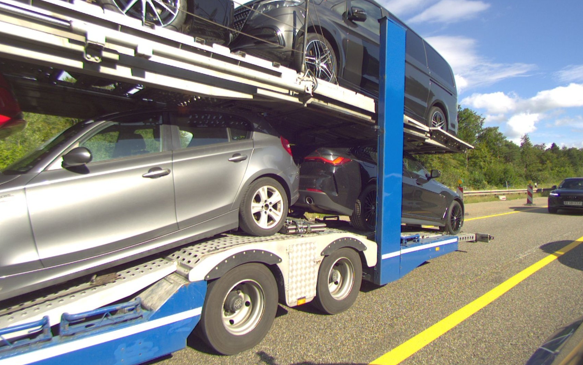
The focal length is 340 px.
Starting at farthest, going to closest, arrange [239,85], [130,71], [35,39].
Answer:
1. [239,85]
2. [130,71]
3. [35,39]

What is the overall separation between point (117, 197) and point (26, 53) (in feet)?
3.57

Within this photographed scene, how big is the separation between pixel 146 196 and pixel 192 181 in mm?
419

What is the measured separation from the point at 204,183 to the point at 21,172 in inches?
55.1

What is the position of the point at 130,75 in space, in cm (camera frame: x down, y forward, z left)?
(-76, 246, 119)

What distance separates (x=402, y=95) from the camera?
468 cm

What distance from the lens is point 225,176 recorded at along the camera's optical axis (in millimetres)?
3235

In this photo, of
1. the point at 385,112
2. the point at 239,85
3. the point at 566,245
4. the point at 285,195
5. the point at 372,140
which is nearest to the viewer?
the point at 239,85

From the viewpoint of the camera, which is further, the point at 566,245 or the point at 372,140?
the point at 566,245

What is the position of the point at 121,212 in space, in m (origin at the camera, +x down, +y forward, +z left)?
(0.23, 2.60, 1.33)

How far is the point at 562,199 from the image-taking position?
15717 millimetres

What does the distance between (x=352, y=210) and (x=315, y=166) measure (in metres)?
0.76

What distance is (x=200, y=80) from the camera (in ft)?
9.30

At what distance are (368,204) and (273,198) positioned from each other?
1.86 m

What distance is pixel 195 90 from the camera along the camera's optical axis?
2833mm

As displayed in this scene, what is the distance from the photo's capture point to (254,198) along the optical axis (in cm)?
349

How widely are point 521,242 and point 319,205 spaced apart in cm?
637

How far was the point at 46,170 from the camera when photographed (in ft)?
7.84

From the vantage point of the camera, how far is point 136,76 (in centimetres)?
251

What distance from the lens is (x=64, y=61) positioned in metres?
2.15

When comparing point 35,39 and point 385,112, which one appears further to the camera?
point 385,112

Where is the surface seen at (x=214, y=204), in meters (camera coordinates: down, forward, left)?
(0.20, 3.17, 0.72)

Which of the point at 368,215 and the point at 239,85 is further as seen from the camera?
the point at 368,215
